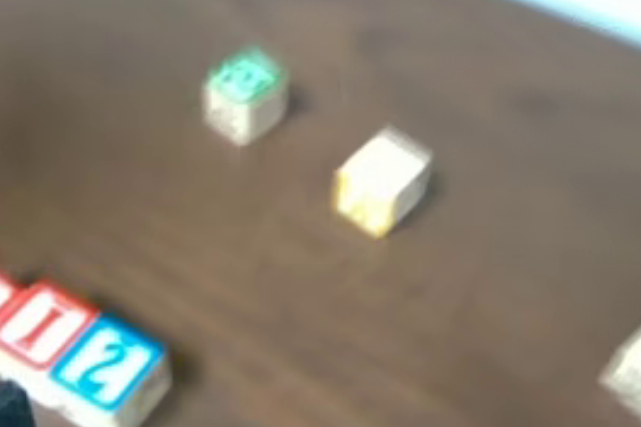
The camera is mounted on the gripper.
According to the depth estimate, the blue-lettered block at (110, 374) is 28.3 cm from the camera.
